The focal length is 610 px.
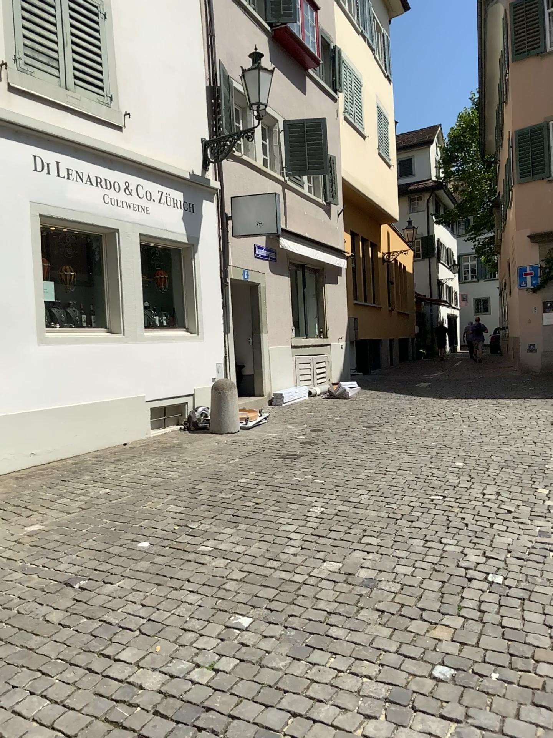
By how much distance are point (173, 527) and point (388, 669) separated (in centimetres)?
222

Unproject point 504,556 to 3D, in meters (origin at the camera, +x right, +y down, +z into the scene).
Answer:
(1.34, 1.12, 3.63)

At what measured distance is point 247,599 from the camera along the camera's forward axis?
3.13 m

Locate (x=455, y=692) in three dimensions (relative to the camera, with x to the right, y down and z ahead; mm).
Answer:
(680, 1245, 2355)

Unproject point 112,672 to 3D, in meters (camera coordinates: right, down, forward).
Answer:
(-0.68, 1.25, 2.52)

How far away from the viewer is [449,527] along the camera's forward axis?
4133 millimetres

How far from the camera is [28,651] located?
2.71 metres

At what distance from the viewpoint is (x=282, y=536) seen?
4.10m

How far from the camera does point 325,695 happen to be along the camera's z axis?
2.35m

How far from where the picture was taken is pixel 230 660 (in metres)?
2.58

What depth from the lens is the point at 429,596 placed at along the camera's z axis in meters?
3.12

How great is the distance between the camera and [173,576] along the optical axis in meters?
3.45

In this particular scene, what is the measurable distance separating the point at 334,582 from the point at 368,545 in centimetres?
60

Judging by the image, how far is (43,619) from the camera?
2.99 meters
